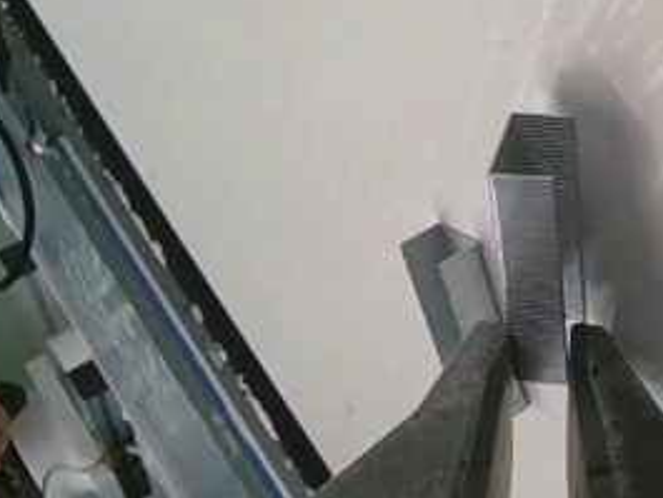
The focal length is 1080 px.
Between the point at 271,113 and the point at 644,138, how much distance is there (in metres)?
0.124

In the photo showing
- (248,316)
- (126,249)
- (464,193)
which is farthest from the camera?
(126,249)

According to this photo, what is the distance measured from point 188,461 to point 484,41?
567 millimetres

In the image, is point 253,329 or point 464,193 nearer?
point 464,193

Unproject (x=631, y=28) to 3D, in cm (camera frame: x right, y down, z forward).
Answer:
(3.1, -2.3, 10.8)

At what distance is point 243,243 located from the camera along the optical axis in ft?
1.012

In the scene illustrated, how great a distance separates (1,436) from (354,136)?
3.622 ft

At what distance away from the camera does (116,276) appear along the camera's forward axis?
0.533 meters

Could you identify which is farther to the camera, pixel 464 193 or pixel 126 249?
pixel 126 249

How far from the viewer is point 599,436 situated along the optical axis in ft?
0.325

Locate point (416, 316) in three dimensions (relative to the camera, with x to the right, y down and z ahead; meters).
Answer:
(0.017, 0.013, 0.211)

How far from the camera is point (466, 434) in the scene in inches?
3.94

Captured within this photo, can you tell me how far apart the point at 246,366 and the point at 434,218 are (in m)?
0.223

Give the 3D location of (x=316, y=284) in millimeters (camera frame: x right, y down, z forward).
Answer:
(-2, 8, 264)

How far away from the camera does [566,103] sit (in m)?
0.127

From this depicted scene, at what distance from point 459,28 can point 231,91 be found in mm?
113

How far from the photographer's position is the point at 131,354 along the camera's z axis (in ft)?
2.166

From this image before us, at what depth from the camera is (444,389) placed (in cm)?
11.6

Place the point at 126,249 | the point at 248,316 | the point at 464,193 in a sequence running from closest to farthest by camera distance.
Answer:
the point at 464,193 < the point at 248,316 < the point at 126,249

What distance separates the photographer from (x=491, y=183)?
0.421ft

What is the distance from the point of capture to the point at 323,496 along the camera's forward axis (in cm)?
9.0

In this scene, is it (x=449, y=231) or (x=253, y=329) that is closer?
(x=449, y=231)

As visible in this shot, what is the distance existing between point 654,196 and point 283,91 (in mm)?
110
